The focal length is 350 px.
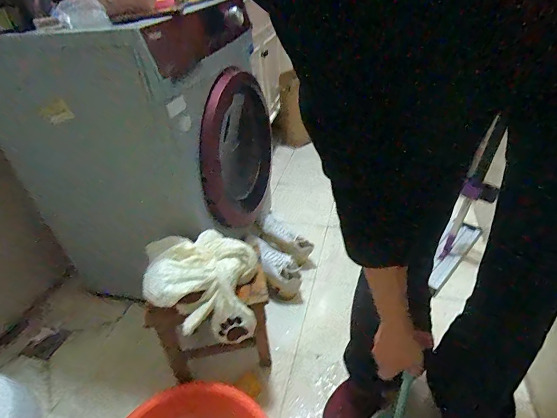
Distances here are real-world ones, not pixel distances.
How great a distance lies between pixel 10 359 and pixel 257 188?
940mm

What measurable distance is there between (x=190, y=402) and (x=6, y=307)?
783 mm

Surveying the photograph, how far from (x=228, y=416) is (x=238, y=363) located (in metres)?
0.131

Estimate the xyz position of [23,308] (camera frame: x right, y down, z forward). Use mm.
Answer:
(-892, 349, 1217)

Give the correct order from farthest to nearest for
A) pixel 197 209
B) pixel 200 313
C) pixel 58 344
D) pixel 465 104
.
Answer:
1. pixel 58 344
2. pixel 197 209
3. pixel 200 313
4. pixel 465 104

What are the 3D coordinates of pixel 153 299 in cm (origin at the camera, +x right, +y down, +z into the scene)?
(-26.7, 19.3, 73.9)

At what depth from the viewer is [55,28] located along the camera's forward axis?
2.346 feet

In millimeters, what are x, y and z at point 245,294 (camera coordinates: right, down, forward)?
(-78, 201, 816)

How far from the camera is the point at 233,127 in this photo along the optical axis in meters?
1.013

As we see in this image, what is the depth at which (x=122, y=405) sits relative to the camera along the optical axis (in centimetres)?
100.5

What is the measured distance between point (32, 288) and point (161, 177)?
752 mm

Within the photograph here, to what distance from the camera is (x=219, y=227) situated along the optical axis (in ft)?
3.533

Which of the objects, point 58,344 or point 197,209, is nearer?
point 197,209

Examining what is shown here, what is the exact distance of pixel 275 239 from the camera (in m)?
1.286

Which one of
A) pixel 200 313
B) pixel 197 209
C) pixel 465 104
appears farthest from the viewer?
pixel 197 209

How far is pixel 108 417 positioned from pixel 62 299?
0.472 metres

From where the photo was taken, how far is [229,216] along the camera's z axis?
3.671 feet

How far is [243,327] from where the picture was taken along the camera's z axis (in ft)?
2.574

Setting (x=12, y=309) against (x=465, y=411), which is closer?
(x=465, y=411)

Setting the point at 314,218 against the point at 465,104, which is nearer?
the point at 465,104

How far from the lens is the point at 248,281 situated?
0.844 metres

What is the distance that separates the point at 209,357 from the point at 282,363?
0.695 feet

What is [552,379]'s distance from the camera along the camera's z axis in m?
0.726
